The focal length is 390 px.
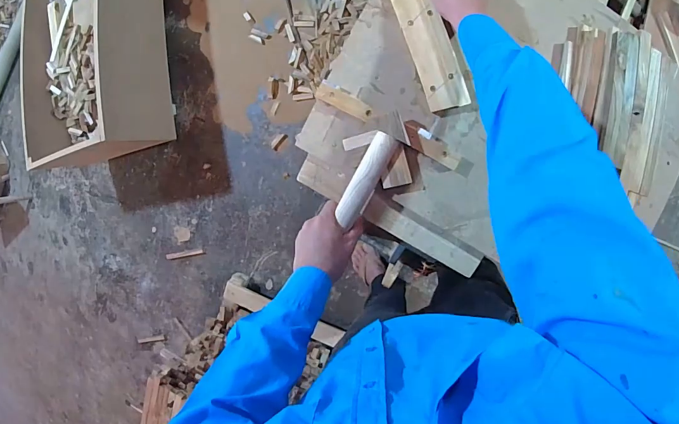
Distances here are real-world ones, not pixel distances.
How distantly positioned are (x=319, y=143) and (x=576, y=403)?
529 mm

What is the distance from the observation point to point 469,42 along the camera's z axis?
435 millimetres

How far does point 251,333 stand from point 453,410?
30.3 centimetres

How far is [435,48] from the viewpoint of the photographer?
1.779 feet

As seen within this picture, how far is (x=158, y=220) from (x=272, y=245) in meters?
0.590

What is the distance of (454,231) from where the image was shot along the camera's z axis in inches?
23.63

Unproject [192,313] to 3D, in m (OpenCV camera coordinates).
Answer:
(-0.688, 0.480, 1.703)

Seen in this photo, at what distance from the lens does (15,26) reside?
1.641 meters

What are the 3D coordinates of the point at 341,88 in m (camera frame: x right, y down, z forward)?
(0.004, -0.194, 0.593)

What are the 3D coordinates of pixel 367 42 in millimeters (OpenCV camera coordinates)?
(46, -268, 577)

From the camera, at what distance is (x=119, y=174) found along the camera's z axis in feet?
5.566

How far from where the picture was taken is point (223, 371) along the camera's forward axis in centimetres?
42.3

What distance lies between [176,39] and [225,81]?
0.357 m

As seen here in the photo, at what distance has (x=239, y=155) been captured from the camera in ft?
5.151

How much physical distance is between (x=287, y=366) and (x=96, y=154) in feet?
5.863

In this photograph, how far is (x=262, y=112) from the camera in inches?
58.79

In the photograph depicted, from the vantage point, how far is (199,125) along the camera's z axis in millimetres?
1560
